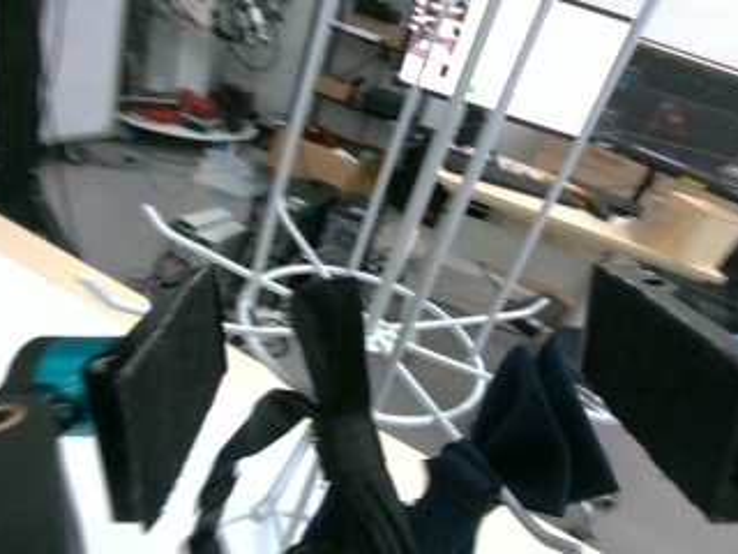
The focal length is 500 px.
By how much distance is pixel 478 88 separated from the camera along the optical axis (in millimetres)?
1504

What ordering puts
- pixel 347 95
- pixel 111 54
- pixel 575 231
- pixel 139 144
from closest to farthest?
1. pixel 575 231
2. pixel 111 54
3. pixel 139 144
4. pixel 347 95

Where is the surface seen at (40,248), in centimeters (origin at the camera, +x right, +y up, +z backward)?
(-36.8, 3.2, -54.2)

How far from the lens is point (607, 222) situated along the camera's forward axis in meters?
1.398

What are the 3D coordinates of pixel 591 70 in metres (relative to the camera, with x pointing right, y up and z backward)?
(0.634, 0.590, -1.448)

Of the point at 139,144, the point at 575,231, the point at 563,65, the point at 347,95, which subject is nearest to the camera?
the point at 575,231

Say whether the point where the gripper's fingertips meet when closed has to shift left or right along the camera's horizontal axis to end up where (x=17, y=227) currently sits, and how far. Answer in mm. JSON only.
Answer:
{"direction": "left", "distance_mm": 414}

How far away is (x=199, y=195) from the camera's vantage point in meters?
2.314

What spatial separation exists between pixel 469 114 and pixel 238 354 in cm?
136.8

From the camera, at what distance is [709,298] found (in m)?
2.176

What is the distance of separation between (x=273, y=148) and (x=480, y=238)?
4.668ft

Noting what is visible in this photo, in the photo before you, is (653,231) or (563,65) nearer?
(653,231)

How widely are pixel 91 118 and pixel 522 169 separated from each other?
1.940 m

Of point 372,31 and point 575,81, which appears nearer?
point 575,81

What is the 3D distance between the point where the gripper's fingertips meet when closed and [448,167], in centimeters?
132.1

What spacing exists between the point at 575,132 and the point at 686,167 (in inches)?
12.68

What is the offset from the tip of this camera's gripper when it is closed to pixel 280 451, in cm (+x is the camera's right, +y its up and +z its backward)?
(-7.4, -12.8, -27.5)

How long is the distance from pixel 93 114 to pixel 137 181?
39.6cm

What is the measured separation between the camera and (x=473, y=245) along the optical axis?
5.820ft

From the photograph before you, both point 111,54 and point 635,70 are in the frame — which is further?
point 111,54

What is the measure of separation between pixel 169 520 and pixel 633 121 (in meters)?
1.620

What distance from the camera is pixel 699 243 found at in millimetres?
1242

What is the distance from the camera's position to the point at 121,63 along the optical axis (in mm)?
2303

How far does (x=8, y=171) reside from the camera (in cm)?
122.1

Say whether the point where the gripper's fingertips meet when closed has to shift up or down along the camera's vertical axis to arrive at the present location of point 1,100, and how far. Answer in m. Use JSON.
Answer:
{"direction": "up", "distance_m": 0.424}

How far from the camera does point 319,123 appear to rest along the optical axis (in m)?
3.117

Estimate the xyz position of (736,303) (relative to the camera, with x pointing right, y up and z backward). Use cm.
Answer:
(153.0, -11.1, -213.1)
